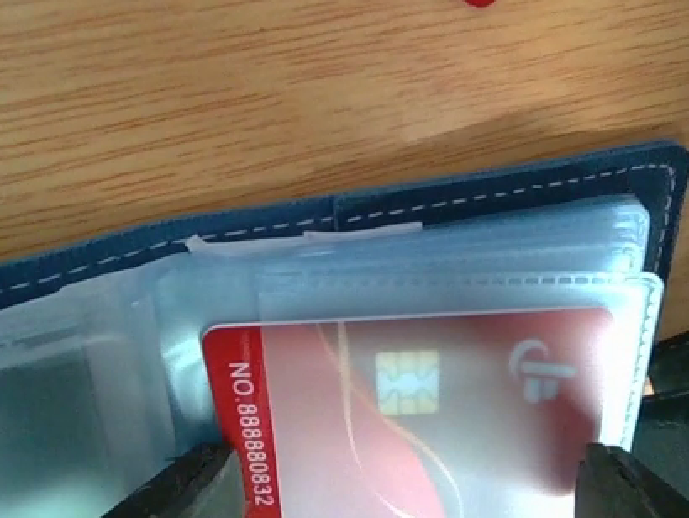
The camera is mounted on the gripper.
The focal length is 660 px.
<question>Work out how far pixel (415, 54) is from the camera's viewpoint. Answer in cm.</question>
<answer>8.2</answer>
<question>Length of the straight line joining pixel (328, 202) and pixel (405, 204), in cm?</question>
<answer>1.0</answer>
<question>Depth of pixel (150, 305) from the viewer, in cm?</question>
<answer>8.4</answer>
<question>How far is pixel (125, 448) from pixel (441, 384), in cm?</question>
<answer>4.3</answer>
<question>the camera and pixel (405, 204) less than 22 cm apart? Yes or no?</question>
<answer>Yes.</answer>
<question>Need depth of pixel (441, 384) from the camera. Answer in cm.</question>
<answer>9.1</answer>
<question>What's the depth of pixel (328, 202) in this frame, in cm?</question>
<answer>8.8</answer>
